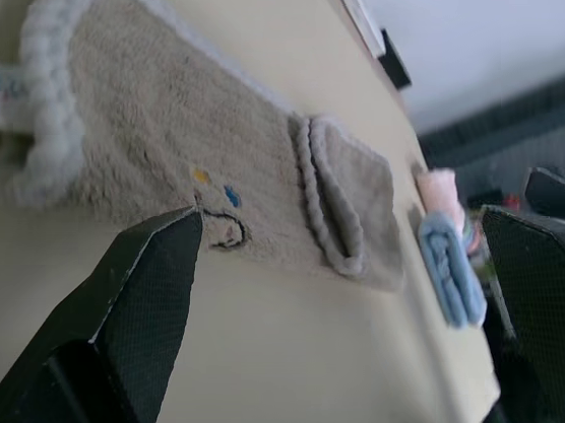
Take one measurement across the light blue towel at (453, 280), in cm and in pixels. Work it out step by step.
True size ≈ 15.7 cm
Edge pixels: (427, 214), (471, 323)
Size in the image = √((471 − 427)² + (323 − 214)²) = 118 px
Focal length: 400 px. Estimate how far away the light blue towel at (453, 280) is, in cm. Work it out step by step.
Depth = focal length × true size ÷ size in the image = 400 × 15.7 ÷ 118 = 53.2 cm
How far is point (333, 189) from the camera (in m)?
0.24
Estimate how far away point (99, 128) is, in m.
0.12
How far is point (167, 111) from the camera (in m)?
0.15
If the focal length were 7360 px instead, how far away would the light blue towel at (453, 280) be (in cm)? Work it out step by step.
Depth = focal length × true size ÷ size in the image = 7360 × 15.7 ÷ 118 = 979.3 cm
